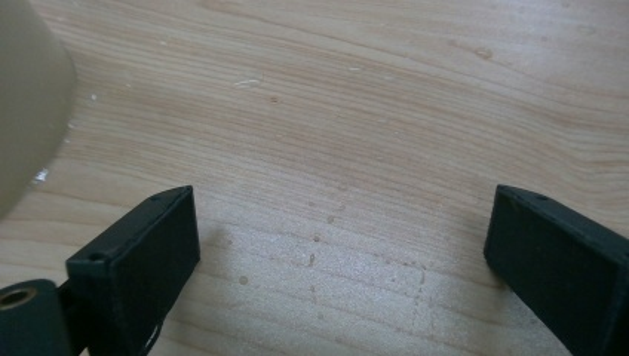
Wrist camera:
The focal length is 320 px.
range to pixel (201,214) - 10.6 centimetres
depth of pixel (60,74) - 12.3 centimetres
pixel (508,63) z distance from camera - 13.2 centimetres
pixel (201,214) to pixel (60,74) dist - 8.1 centimetres
